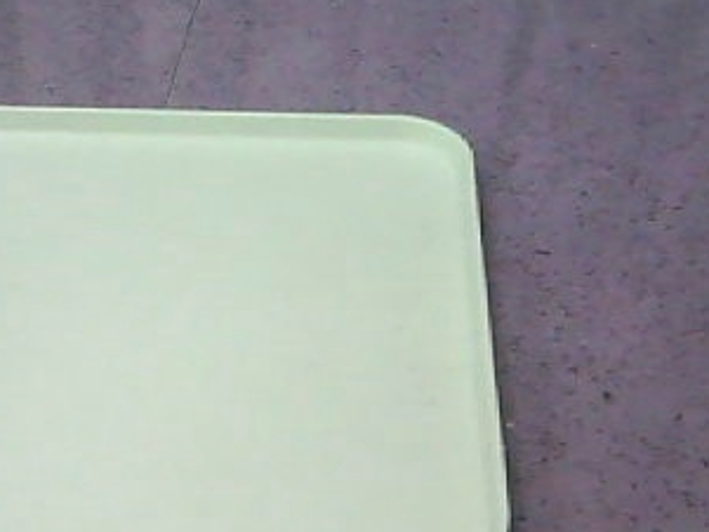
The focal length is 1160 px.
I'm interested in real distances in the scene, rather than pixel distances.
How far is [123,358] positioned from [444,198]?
16.2cm

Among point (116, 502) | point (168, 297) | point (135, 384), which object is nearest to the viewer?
point (116, 502)

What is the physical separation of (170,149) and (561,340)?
0.198 m

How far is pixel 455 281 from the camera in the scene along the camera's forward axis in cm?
45.4

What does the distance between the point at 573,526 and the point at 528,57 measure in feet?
1.020

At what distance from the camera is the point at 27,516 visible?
0.353 m

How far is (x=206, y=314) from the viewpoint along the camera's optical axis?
0.433 meters

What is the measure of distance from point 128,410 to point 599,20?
375 millimetres

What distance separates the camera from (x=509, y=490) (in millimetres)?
373

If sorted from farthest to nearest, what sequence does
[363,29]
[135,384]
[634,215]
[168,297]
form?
[363,29]
[634,215]
[168,297]
[135,384]

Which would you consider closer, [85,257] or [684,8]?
[85,257]

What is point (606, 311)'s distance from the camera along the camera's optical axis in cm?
44.8

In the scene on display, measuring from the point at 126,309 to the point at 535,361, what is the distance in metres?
0.153

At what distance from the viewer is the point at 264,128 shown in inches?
20.92

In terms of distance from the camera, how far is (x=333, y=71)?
59.5 cm

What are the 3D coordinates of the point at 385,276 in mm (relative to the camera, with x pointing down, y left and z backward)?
(4, -12, -455)

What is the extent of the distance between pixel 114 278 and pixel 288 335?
0.244 feet

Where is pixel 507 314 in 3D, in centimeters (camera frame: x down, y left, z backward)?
(1.9, -5.8, -44.5)

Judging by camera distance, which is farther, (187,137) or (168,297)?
(187,137)

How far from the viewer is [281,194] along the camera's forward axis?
1.631 feet

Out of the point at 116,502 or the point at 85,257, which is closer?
the point at 116,502

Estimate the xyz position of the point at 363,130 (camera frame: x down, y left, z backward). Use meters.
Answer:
(-0.061, -0.004, -0.532)

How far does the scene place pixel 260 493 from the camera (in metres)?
0.365
